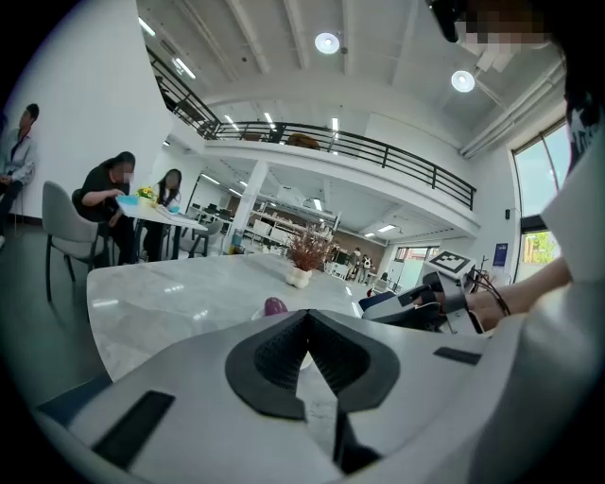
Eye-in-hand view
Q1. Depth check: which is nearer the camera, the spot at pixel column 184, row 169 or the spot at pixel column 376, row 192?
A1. The spot at pixel column 376, row 192.

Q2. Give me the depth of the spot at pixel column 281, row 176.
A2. Approximately 15.2 ft.

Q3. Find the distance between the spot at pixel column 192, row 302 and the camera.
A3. Approximately 0.9 ft.

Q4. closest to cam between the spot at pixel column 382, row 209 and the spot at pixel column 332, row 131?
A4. The spot at pixel column 332, row 131.

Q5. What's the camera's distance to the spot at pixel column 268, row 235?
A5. Approximately 10.2 ft.

